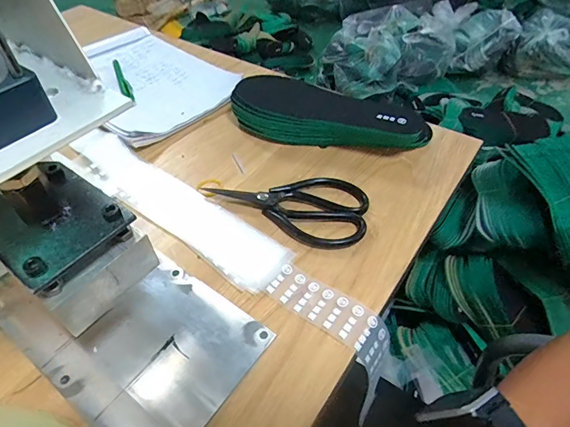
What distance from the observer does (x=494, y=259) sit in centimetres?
81.2

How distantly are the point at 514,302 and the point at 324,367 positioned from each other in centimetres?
65.6

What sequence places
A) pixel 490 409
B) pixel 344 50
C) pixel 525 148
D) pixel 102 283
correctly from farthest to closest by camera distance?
pixel 344 50
pixel 525 148
pixel 102 283
pixel 490 409

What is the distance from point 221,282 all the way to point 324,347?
4.64 inches

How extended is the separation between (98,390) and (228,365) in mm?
106

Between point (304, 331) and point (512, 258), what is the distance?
2.012 feet

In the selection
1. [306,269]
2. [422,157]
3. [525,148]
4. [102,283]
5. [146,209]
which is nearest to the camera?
[102,283]

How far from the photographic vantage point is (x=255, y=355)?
0.34 meters

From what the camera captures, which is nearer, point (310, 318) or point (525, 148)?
point (310, 318)

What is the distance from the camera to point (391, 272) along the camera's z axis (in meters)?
0.39

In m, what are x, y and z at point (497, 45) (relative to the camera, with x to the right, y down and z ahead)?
(1.143, -0.908, 2.104)

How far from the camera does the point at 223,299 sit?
14.59 inches

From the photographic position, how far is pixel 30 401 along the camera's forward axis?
0.31 metres

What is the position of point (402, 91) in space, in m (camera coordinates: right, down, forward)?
(0.601, -0.626, 2.004)

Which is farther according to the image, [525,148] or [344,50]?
[344,50]

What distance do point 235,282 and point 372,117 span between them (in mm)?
275

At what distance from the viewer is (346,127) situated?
490 millimetres

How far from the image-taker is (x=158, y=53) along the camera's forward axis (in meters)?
0.71

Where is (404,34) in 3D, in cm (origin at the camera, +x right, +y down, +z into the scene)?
(64.9, -97.3, 212.5)

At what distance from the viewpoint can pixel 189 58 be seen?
0.69 m

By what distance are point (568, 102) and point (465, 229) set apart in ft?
5.08

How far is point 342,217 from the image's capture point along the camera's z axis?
1.419ft

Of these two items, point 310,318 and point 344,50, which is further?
point 344,50
